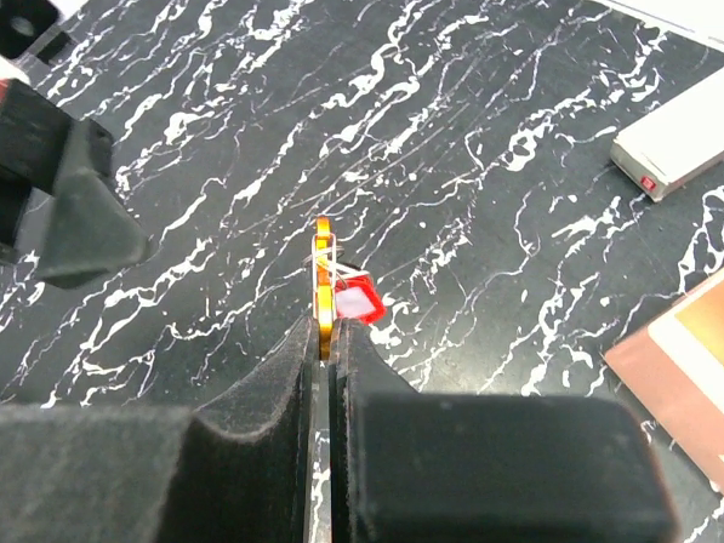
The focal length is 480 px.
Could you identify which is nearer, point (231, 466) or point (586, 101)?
point (231, 466)

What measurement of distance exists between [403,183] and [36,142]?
277mm

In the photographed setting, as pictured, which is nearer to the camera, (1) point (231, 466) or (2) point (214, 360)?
(1) point (231, 466)

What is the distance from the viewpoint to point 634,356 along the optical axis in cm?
30.4

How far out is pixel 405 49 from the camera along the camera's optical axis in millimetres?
482

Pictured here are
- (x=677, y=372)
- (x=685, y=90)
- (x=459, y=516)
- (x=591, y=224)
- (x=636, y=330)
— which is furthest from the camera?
(x=685, y=90)

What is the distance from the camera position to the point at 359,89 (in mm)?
475

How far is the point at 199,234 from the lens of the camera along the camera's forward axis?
0.449 meters

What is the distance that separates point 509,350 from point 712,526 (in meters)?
0.163

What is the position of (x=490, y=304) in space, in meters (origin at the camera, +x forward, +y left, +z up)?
(0.380, -0.102, -0.026)

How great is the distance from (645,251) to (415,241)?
0.592ft

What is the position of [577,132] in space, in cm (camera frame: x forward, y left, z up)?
(41.8, -18.9, 12.2)

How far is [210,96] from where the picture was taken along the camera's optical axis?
50.7 cm

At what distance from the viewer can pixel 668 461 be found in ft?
1.059

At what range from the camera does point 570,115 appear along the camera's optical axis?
0.425 metres

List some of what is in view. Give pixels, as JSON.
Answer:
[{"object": "keyring", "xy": [323, 304]}]

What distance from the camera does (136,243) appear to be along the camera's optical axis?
22.3 cm

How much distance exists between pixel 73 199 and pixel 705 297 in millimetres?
378
